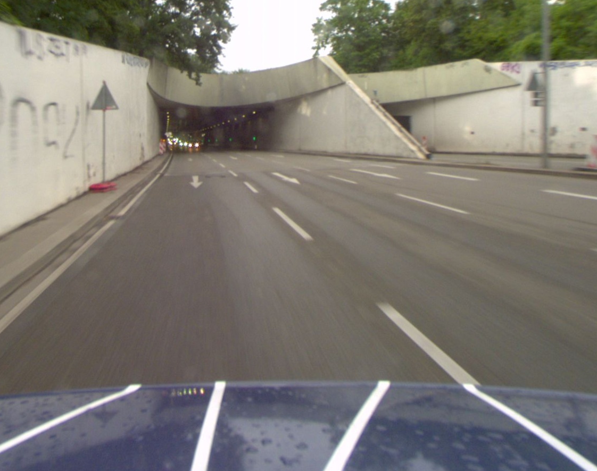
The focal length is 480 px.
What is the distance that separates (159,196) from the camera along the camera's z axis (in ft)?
44.0

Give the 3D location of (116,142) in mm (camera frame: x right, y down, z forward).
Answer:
(-6541, -3235, 16264)

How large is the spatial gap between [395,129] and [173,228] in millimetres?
20081

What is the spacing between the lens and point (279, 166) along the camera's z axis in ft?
84.0

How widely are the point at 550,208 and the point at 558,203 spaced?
0.80 m

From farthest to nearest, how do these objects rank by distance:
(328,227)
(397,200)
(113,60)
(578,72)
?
1. (578,72)
2. (113,60)
3. (397,200)
4. (328,227)

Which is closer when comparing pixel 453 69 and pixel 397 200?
pixel 397 200

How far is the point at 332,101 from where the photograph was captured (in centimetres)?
3543

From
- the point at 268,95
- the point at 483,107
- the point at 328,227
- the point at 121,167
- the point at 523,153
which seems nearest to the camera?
the point at 328,227

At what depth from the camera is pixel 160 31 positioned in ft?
105

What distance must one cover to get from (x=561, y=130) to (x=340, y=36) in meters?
30.8

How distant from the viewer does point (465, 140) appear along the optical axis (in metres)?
43.2

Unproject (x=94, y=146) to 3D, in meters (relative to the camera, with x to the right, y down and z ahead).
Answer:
(-5.77, -2.43, 12.77)

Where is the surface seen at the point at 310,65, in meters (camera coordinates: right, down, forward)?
(0.86, -13.77, 38.25)

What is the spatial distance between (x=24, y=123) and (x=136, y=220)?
3.12 metres

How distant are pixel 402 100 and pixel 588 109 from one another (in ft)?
66.4

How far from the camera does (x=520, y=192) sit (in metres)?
13.2

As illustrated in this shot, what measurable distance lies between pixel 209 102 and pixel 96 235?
45159 millimetres

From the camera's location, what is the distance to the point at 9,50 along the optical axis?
21.2 feet

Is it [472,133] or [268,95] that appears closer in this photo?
[472,133]

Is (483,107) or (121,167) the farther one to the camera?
(483,107)

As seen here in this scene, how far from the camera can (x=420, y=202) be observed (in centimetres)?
1171

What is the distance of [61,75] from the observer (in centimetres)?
933
